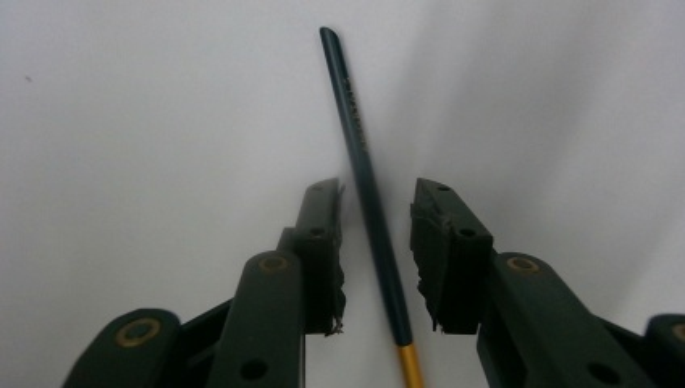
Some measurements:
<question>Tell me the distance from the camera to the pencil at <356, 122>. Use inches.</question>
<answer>4.4 inches.</answer>
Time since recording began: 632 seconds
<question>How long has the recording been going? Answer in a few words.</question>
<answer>632 seconds</answer>
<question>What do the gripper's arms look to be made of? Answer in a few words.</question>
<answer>Probably hard plastic</answer>
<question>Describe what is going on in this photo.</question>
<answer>A thin, dark stick, like a pencil or brush handle, lies on a plain pale surface. Two black gripper jaws are open on either side of it, and it isn't being squeezed between them.</answer>
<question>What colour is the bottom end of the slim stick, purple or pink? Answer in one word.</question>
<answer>Yellow</answer>
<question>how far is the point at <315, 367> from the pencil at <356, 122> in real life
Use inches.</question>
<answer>3.8 inches.</answer>
